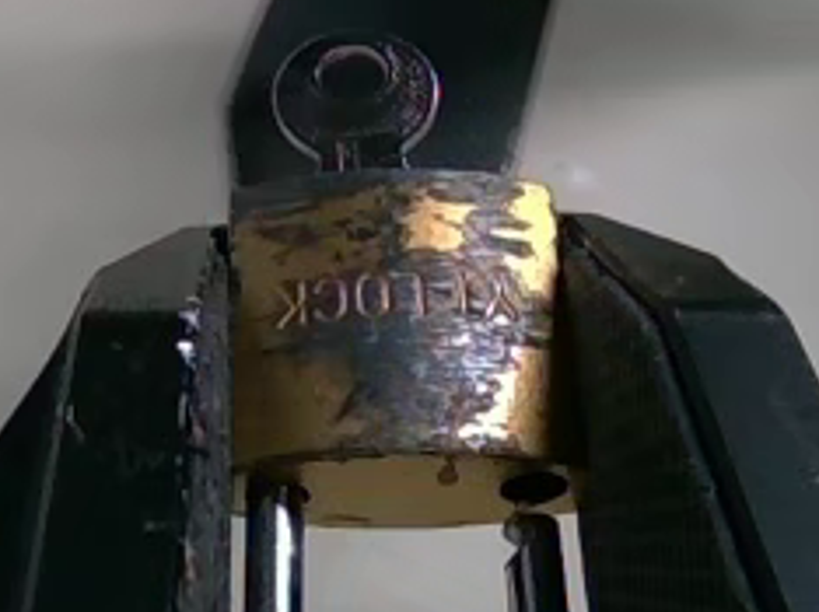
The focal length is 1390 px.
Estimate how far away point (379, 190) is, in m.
0.095
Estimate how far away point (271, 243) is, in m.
0.095
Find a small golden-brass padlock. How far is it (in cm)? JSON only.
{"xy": [390, 330], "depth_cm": 9.0}
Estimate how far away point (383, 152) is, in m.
0.106
